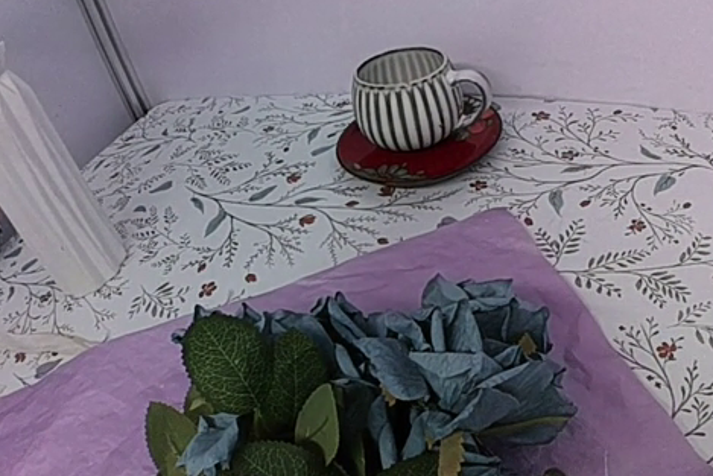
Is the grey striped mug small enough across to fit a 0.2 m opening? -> Yes.
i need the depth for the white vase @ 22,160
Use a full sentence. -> Relative to the camera, the white vase @ 22,160 sits at a depth of 0.348 m.
